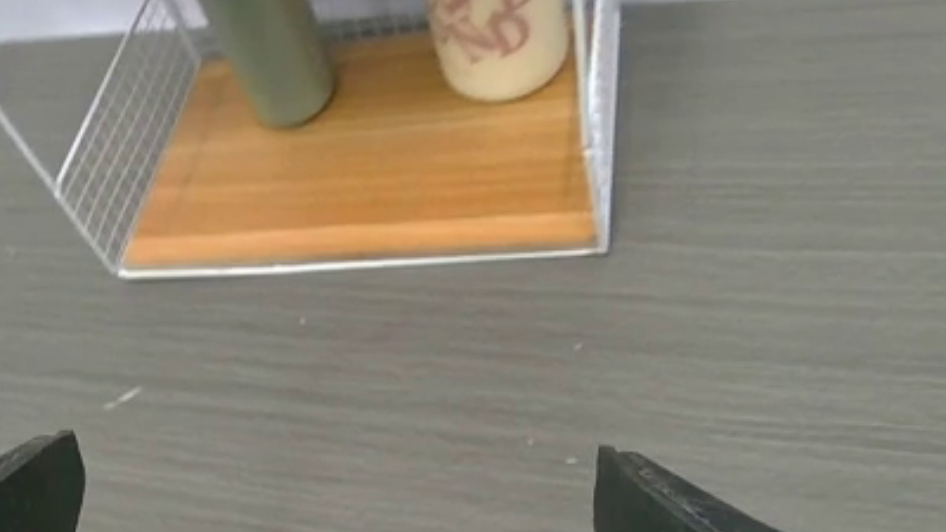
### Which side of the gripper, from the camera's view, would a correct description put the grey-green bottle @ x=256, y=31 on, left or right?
Left.

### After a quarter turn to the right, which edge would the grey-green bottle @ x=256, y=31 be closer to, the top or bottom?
Top.

